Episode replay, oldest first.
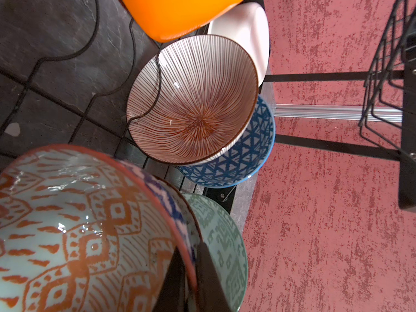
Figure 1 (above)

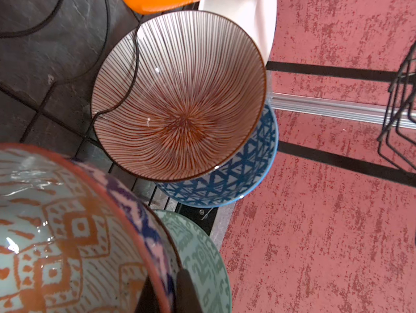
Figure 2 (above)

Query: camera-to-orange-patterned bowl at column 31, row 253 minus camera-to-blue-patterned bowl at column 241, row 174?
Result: Around -9.3cm
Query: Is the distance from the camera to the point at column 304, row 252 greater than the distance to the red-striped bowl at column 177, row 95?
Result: Yes
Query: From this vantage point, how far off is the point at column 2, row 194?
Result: Around 9.7cm
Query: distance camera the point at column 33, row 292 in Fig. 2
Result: Around 11.5cm
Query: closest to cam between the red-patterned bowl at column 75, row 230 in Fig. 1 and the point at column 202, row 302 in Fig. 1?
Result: The point at column 202, row 302 in Fig. 1
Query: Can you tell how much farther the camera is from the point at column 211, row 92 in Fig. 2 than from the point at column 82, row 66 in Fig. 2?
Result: Around 3.5cm
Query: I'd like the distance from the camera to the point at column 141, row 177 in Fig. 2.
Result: Around 13.7cm
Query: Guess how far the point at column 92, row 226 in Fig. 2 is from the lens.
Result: Around 11.8cm
